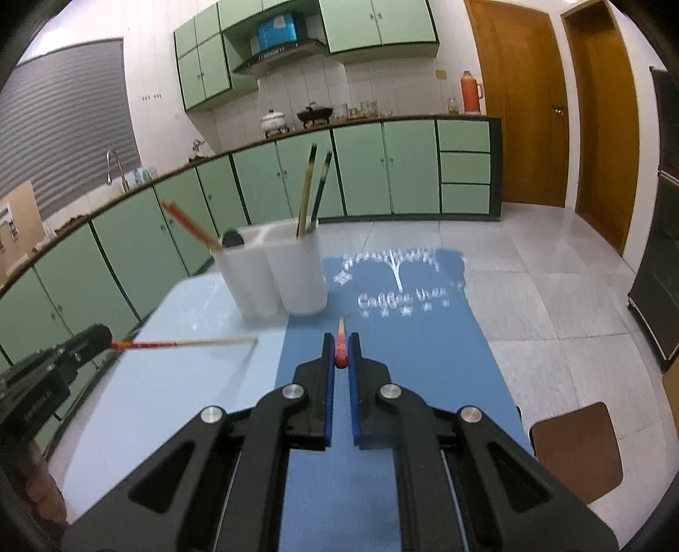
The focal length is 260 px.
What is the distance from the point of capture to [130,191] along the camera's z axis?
3.610 ft

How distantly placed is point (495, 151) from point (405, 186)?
719 millimetres

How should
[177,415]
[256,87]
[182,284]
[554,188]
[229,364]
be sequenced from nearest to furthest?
[177,415] → [229,364] → [182,284] → [554,188] → [256,87]

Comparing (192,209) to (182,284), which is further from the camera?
(192,209)

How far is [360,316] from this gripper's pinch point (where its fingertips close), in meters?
0.231

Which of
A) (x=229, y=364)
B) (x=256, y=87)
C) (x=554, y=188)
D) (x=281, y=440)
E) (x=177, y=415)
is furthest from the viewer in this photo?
(x=256, y=87)

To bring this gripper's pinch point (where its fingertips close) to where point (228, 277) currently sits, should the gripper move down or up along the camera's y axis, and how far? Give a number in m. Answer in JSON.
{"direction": "up", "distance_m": 0.037}

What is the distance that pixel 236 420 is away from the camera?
0.234 ft

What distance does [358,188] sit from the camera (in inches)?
73.40

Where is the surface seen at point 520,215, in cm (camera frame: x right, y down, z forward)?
(149.0, -51.0, 173.6)

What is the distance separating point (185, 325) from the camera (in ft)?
1.300

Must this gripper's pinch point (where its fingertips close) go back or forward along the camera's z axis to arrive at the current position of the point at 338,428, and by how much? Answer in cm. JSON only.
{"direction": "forward", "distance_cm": 9.4}

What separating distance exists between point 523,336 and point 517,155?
1837 mm

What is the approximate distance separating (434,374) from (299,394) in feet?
0.735

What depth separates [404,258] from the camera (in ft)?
1.517

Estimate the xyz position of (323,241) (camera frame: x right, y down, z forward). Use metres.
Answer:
(-0.125, -0.252, 1.823)

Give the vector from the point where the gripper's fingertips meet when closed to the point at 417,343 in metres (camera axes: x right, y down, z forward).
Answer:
(0.092, 0.043, 0.169)

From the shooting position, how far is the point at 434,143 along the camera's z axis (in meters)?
1.506

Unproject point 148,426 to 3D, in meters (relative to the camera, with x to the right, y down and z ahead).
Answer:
(-0.250, 0.192, 0.226)

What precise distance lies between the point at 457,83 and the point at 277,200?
1883mm

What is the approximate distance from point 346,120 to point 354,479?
6.545 feet

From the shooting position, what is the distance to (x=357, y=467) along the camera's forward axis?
186 millimetres

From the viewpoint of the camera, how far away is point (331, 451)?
0.203m

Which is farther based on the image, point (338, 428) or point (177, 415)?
point (177, 415)

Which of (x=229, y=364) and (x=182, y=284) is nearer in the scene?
(x=229, y=364)

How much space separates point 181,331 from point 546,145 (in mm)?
2789

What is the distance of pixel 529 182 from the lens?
185.0 cm
